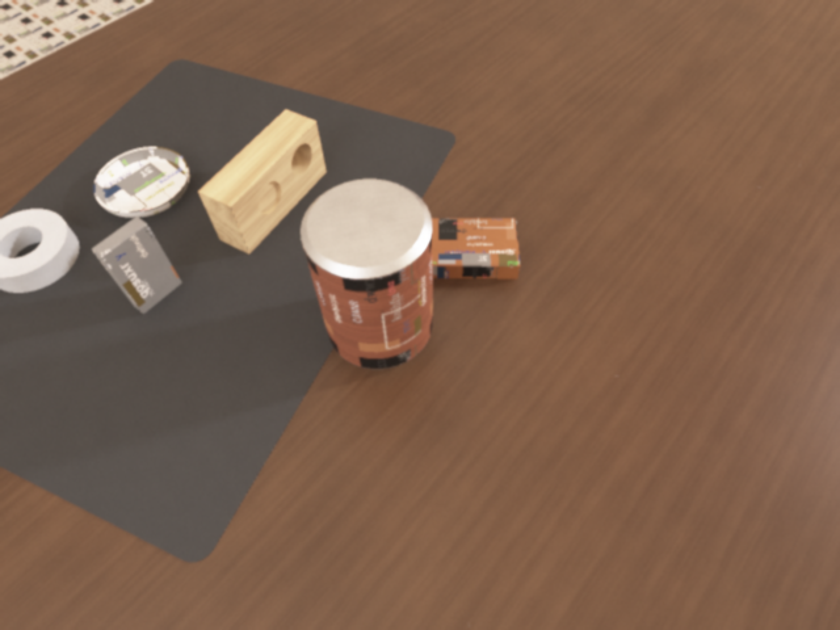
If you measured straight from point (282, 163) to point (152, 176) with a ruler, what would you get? ~13.7 cm
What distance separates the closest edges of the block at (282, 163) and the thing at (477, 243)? ~9.5 cm
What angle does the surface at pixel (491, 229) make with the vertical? ~90°
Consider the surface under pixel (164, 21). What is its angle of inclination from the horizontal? ~0°
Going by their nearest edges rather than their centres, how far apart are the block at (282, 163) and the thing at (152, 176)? ~5.3 cm
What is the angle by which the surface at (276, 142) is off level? ~0°
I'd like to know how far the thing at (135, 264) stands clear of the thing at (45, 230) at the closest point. ~7.0 cm
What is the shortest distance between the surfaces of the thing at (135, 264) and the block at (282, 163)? ~4.6 cm
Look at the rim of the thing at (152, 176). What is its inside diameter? ~7.3 cm
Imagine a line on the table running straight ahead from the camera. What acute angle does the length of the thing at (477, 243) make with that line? ~87°
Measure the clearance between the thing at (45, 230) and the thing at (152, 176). ~3.0 cm
